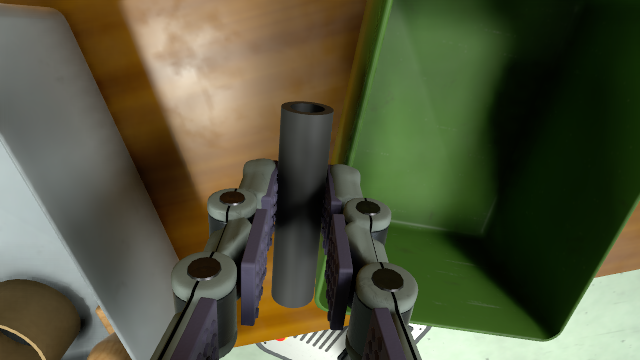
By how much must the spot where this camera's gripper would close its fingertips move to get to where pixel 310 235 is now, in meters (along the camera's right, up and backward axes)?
(0.004, -0.009, -0.008)

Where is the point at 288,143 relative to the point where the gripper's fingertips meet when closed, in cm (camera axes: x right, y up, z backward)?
(-0.3, 2.4, 0.7)

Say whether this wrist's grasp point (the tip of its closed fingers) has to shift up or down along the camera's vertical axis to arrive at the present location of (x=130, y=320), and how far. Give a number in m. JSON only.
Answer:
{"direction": "down", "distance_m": 0.074}

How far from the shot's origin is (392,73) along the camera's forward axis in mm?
271

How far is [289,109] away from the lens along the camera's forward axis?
131 mm

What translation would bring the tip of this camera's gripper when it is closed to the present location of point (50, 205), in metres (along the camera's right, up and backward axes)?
(-0.128, -0.001, -0.059)

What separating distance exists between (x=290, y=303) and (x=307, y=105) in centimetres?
7.8

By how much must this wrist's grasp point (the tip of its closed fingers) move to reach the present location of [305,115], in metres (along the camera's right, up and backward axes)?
(0.003, 0.032, 0.012)

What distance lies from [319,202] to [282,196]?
0.045ft

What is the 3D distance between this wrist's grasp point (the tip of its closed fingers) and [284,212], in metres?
0.007

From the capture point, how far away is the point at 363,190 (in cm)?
30.7

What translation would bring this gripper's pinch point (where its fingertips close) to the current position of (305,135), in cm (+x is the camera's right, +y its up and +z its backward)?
(0.2, 2.6, 1.0)

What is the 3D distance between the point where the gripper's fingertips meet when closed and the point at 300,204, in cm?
0.3

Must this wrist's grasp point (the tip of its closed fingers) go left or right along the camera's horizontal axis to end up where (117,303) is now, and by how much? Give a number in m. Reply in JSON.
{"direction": "left", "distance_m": 0.112}

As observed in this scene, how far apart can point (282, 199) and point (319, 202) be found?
0.013m

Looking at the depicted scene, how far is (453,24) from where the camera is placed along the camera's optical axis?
0.848 feet

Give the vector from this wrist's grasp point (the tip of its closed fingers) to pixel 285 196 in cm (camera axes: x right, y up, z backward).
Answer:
(-0.5, 0.6, -0.2)

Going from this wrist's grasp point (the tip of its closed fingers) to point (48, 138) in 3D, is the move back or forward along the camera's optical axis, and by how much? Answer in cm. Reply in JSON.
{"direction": "forward", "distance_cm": 6.9}

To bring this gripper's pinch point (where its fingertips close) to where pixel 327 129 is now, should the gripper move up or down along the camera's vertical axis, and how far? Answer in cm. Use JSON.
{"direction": "up", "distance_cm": 2.8}

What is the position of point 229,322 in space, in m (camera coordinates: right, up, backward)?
(-0.022, -0.035, -0.096)
